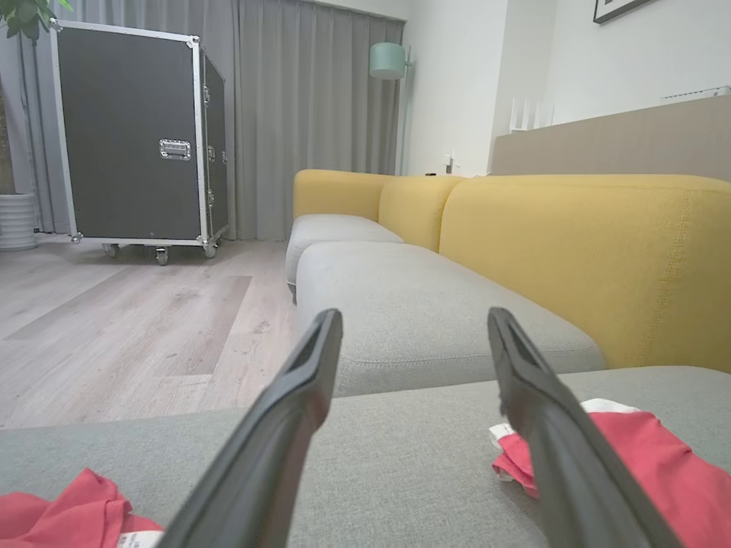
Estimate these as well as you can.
Please determine whether the spot at pixel (678, 29) is closer to the camera than the black wheeled case at (138, 137).
=> yes
How far is the crumpled shirt at (39, 510) away from the red garment at (655, 473)? Answer in cm. Answer in a sentence.
=> The crumpled shirt at (39, 510) and the red garment at (655, 473) sit about 39 cm from each other.
I need to know which of the crumpled shirt at (39, 510) and the spot at pixel (448, 149) is farther from the camera. Answer in a sentence.
=> From the camera's viewpoint, the farther of the crumpled shirt at (39, 510) and the spot at pixel (448, 149) is the spot at pixel (448, 149).
Estimate the distance from the camera to the red garment at (655, 473). Answer in cm. Answer in a sentence.
=> Measured from the camera, the red garment at (655, 473) is 23 cm away.
